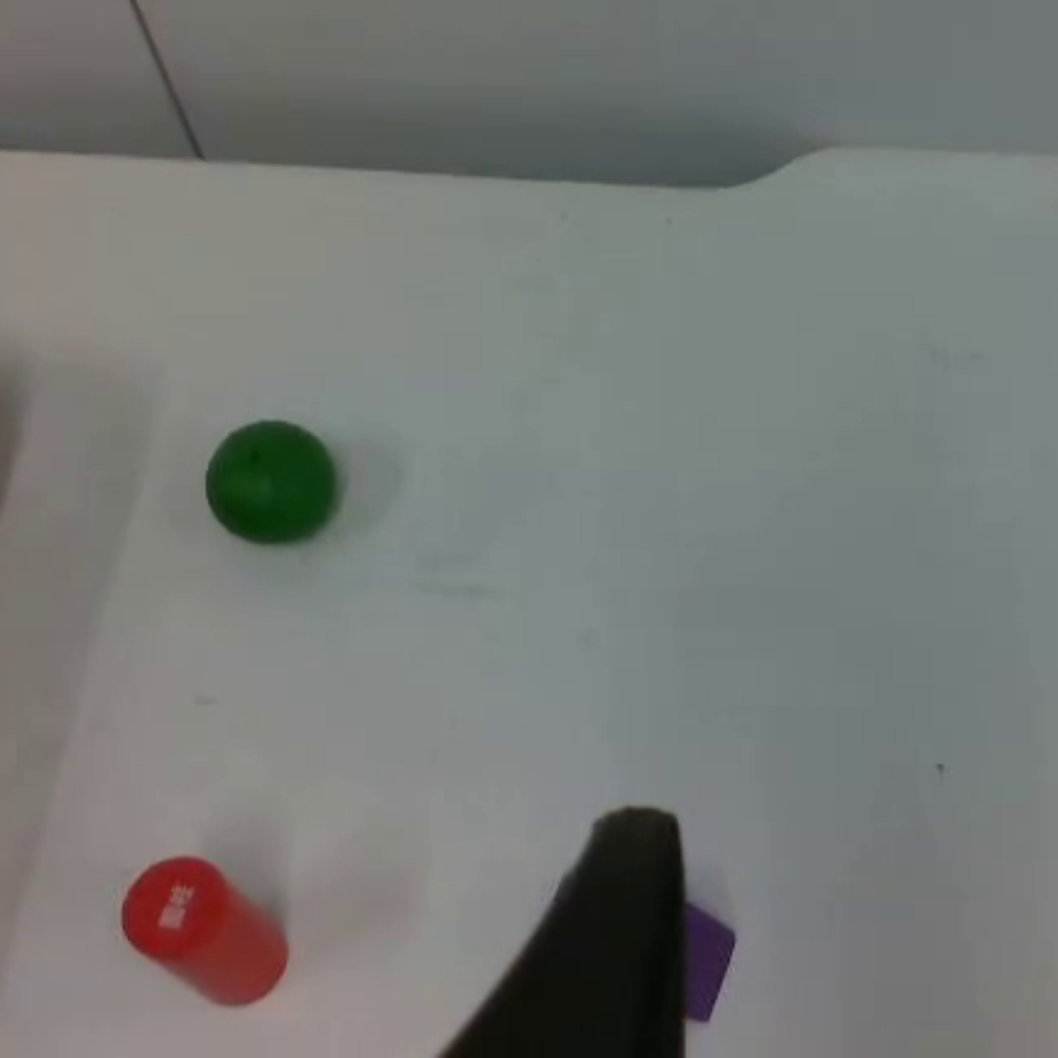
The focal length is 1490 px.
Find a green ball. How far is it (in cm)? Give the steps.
Pixel: (273, 471)
Edges: (206, 482), (336, 482)
Size in the image = 336 - 206 = 130 px
Real size: about 4.4 cm
Distance from the camera = focal length * real size / size in the image = 1490 * 4.4 / 130 = 50.4 cm
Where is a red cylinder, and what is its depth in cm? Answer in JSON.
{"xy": [187, 917], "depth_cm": 41.3}
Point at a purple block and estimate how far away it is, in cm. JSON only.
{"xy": [709, 941], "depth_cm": 46.1}
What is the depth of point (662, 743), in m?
0.504
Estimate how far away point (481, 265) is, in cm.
62.4
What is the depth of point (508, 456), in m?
0.570
